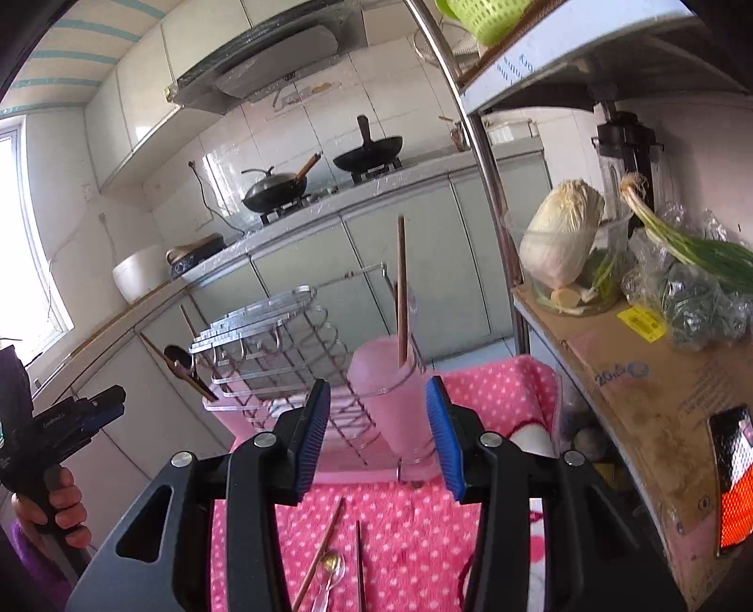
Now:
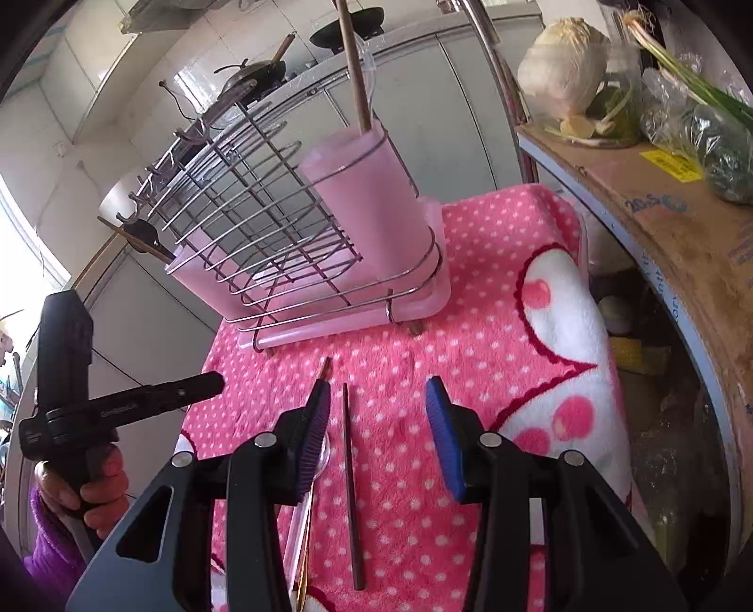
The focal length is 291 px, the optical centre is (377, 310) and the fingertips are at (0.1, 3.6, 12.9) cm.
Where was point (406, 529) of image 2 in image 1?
out of view
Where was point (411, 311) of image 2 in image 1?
[415, 474]
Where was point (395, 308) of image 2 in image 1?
[403, 472]
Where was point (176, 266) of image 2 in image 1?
[218, 408]
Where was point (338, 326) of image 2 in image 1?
[353, 477]
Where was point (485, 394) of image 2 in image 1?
[467, 534]
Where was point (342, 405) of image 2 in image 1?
[355, 535]
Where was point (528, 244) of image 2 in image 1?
[510, 419]
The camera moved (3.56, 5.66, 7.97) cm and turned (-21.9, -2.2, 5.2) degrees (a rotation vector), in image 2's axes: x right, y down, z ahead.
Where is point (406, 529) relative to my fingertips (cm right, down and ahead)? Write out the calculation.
In image 1: out of view, so can't triangulate
Depth ≈ 15.8 cm
Right of the camera ≈ 2.0 cm
Down from the camera ≈ 15.1 cm
From the fingertips = (right, down, depth) − fingertips = (2.0, 15.1, 15.8) − (0.1, 3.6, 12.9) = (1.9, 11.5, 2.9) cm
Would closing now pinch that exact spot? no
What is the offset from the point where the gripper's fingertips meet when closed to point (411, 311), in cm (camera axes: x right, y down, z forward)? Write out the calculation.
In image 1: (415, 474)
Lens distortion: too large to triangulate
Depth ≈ 23.9 cm
Right of the camera = (x − centre x) × depth / focal length = (411 − 377) × 23.9 / 291 = 2.8 cm
Down from the camera = (y − centre y) × depth / focal length = (311 − 310) × 23.9 / 291 = 0.1 cm
From the fingertips = (right, down, depth) − fingertips = (2.8, 0.1, 23.9) − (0.1, 3.6, 12.9) = (2.7, -3.5, 11.0) cm
Would closing now pinch that exact spot? no
